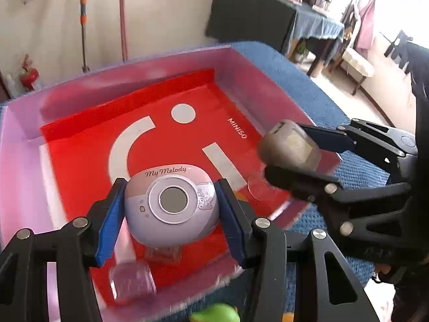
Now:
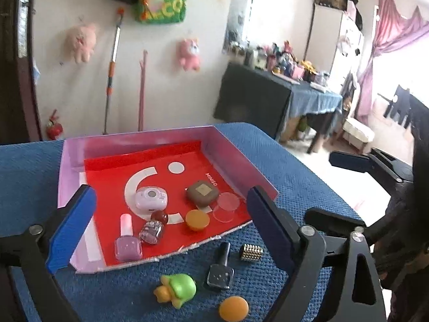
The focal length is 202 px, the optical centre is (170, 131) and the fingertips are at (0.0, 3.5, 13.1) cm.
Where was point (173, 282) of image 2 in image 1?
out of view
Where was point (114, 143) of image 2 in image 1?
[87, 88]
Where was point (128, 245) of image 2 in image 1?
[131, 282]
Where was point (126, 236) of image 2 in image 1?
[125, 264]
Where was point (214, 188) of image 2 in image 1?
[244, 143]
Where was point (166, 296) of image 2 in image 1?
out of view
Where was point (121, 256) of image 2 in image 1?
[124, 299]
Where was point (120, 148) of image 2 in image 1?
[97, 94]
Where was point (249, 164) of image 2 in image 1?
[291, 102]
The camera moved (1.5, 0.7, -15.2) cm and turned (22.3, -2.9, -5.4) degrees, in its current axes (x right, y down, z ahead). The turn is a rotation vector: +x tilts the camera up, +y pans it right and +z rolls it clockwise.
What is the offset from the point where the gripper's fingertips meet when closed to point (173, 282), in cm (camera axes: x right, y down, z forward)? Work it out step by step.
In image 1: out of view, so can't triangulate
Estimated depth ≈ 18.0 cm
Right of the camera ≈ 0.3 cm
Down from the camera ≈ 17.0 cm
From the fingertips = (right, down, depth) - fingertips = (0.3, 17.0, 18.0) - (0.0, 3.5, 13.1) = (0.3, 13.5, 4.9) cm
Would the fingertips close on that exact spot? no
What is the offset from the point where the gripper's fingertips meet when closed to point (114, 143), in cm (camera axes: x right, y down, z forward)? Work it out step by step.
In image 1: (87, 88)
Lens distortion: too large to triangulate
Estimated depth ≈ 37.1 cm
Right of the camera ≈ -10.5 cm
Down from the camera ≈ 2.2 cm
From the fingertips = (right, down, depth) - fingertips = (-10.5, 2.2, 37.1) - (0.0, 3.5, 13.1) = (-10.5, -1.3, 24.0) cm
Would the fingertips close on that exact spot? no
